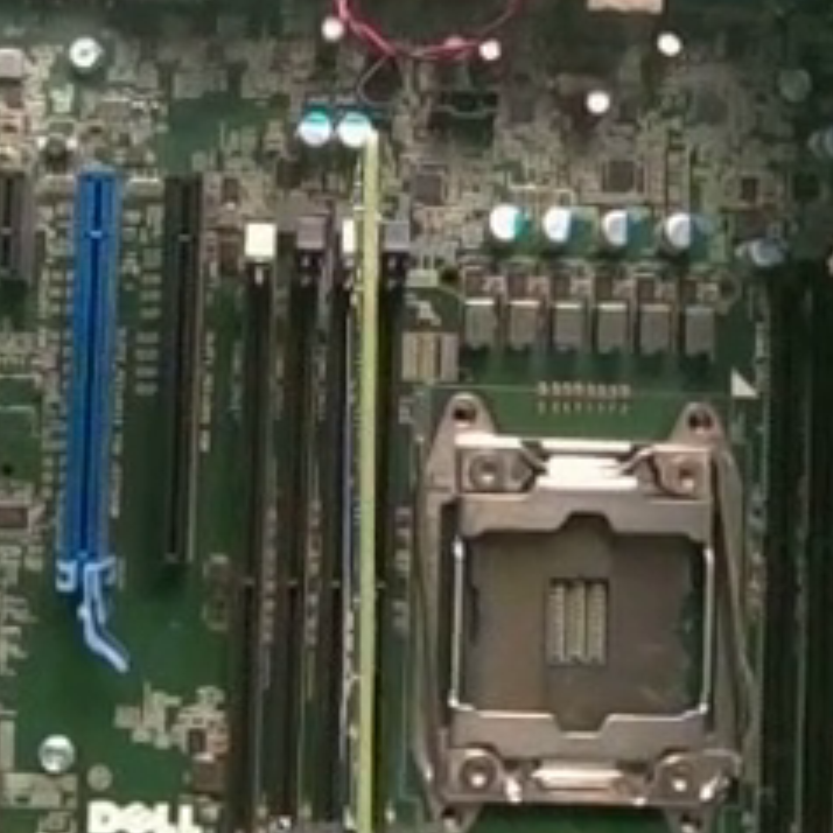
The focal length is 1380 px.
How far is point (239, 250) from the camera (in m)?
0.33
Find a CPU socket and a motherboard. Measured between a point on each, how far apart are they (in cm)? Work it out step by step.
CPU socket: pixel (582, 673), depth ≈ 32.3 cm
Motherboard: pixel (194, 432), depth ≈ 32.4 cm
Offset in the image plane ≈ 10.7 cm
Depth offset = 32.4 − 32.3 = 0.1 cm
Straight-line distance = √(offset in the image plane² + depth offset²) = √(10.7² + 0.1²) = 10.7 cm
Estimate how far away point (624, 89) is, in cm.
33.2
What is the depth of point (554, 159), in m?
0.33
